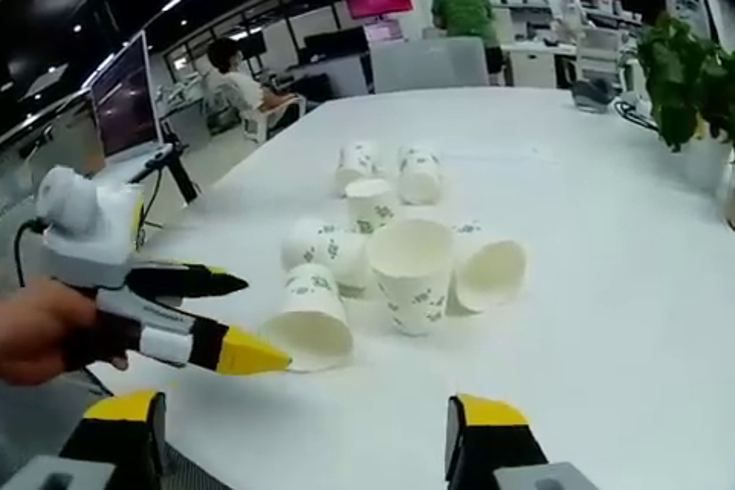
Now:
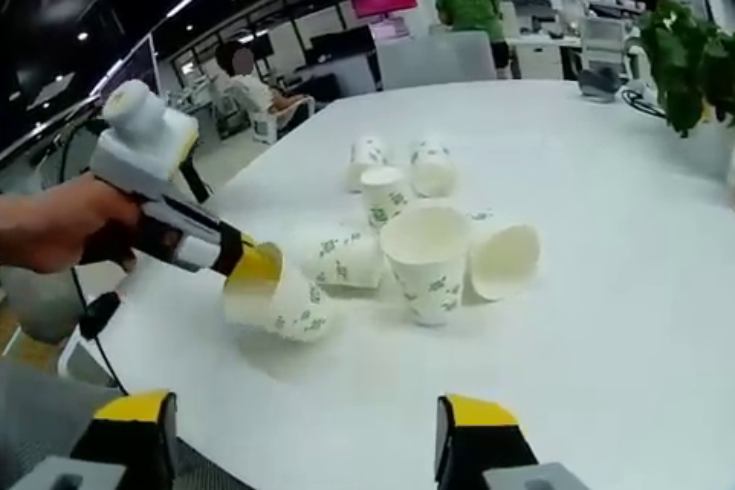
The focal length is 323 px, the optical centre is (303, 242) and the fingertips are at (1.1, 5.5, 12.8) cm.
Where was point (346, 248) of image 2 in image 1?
[330, 254]
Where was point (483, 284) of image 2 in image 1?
[468, 296]
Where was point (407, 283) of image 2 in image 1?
[391, 294]
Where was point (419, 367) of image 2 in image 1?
[403, 375]
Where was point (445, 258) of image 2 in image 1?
[430, 272]
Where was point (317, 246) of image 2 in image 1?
[301, 252]
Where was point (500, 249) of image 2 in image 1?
[486, 263]
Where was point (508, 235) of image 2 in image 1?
[494, 250]
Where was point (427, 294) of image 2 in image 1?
[411, 305]
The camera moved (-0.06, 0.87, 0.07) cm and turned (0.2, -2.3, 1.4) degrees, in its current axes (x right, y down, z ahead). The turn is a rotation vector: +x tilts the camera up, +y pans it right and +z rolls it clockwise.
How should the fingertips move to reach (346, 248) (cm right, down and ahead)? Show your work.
Same point in image 1: (330, 254)
Lens distortion: small
Corrected for the turn = (330, 254) rotated by (-0.2, 2.3, -1.4) degrees = (343, 254)
Shift in y = 254 − 248 = 6 px, too small to triangulate
Depth by eye ≈ 30.8 cm
Right of the camera = (x − centre x) × depth / focal length = (346 − 303) × 30.8 / 323 = 4.1 cm
Down from the camera = (y − centre y) × depth / focal length = (248 − 242) × 30.8 / 323 = 0.6 cm
Offset = (right, down, depth) − fingertips = (4.1, 0.6, 30.8) − (1.1, 5.5, 12.8) = (3.0, -4.9, 18.0) cm
Is that point where the fingertips would close? no
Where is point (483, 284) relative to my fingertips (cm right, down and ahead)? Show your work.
Same point in image 1: (468, 296)
Lens distortion: too large to triangulate
Depth by eye ≈ 25.3 cm
Right of the camera ≈ 16.0 cm
Down from the camera ≈ 3.8 cm
Offset = (right, down, depth) − fingertips = (16.0, 3.8, 25.3) − (1.1, 5.5, 12.8) = (14.9, -1.7, 12.5) cm
Is that point where the fingertips would close? no
